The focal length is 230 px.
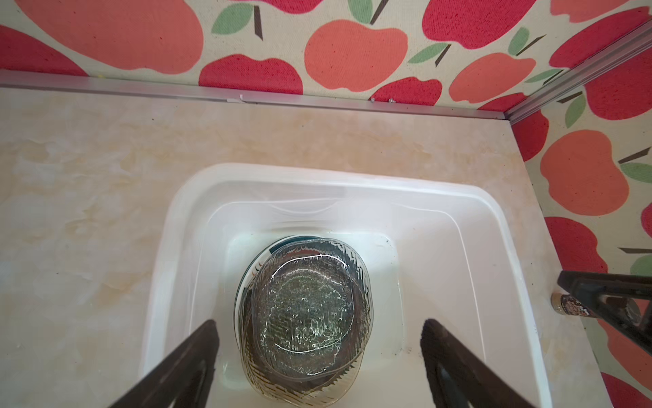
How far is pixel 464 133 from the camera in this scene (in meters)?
0.55

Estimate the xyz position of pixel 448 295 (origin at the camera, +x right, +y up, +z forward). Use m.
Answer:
(0.168, -0.118, 0.302)

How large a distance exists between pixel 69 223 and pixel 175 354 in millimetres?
337

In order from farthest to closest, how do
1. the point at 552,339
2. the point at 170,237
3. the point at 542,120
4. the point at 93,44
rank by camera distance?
the point at 542,120 > the point at 552,339 > the point at 93,44 > the point at 170,237

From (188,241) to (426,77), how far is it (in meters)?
0.52

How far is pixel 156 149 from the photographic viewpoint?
0.33 m

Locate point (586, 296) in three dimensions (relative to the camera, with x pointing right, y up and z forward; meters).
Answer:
(0.216, -0.074, 0.186)

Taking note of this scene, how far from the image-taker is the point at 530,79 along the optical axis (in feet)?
1.77

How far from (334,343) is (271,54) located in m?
0.41

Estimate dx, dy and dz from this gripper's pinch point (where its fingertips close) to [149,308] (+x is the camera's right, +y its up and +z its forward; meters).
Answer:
(-0.110, -0.014, 0.052)

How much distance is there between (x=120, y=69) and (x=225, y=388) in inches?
17.85

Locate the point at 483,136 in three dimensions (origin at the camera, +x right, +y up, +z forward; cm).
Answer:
(40.1, 14.5, 56.3)

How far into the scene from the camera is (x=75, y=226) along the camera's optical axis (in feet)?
0.92

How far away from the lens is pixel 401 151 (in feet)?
1.55

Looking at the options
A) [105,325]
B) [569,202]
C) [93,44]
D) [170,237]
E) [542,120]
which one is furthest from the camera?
[542,120]

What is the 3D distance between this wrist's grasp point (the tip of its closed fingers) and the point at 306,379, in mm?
225

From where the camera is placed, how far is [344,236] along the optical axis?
0.38 meters

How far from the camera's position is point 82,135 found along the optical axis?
12.17 inches

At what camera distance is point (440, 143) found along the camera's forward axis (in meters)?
0.51

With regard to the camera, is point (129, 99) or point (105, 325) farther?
point (129, 99)

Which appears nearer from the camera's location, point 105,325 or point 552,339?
point 105,325

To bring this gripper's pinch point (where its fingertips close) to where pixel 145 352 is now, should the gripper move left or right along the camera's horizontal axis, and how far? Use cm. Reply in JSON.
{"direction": "left", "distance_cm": 10.5}

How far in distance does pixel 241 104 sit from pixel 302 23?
0.15m

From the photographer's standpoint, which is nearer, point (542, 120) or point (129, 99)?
point (129, 99)

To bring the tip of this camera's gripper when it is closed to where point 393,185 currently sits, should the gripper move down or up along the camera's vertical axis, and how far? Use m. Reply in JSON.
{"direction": "up", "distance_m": 0.063}

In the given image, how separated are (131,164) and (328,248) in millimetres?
298

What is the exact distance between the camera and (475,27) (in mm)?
391
